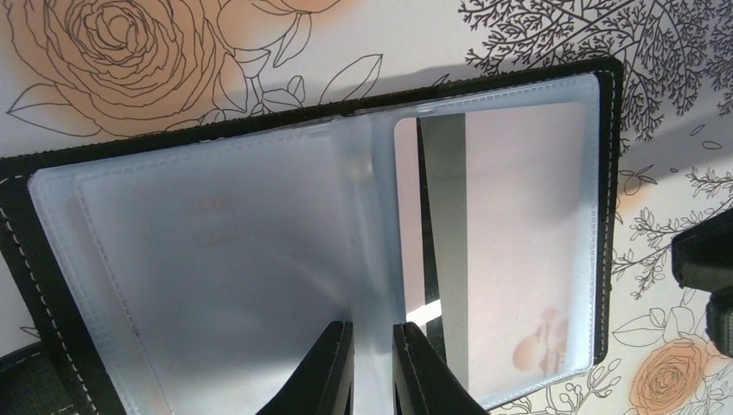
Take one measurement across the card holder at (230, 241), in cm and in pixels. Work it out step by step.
True size ≈ 15.8 cm
Edges: (35, 319), (611, 222)
Apparent size = √((611 - 35)² + (319 - 222)²) = 584 px
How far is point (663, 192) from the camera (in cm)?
12.5
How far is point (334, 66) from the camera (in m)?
0.088
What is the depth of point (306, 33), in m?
0.085
